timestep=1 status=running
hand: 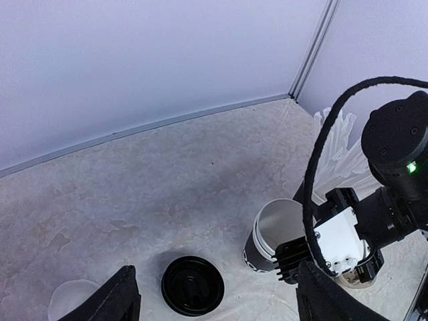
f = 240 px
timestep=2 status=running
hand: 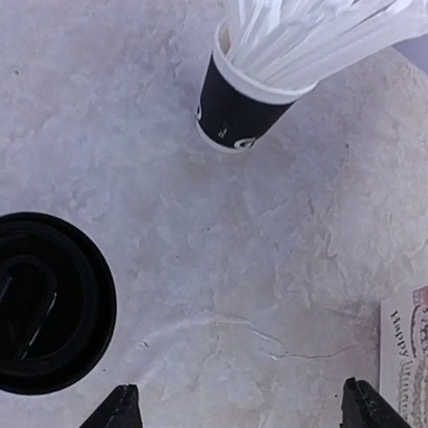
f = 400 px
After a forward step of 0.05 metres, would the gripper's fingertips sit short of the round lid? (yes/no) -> Yes.
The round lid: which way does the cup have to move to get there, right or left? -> Left.
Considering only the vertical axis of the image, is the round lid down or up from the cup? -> Down.
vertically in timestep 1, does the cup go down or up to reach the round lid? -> Down.
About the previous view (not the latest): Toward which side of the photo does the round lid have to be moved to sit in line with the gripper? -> Right.
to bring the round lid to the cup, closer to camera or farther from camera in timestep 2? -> Farther.
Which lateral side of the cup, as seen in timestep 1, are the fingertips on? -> Left.
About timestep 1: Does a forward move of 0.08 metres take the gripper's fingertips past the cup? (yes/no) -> No.
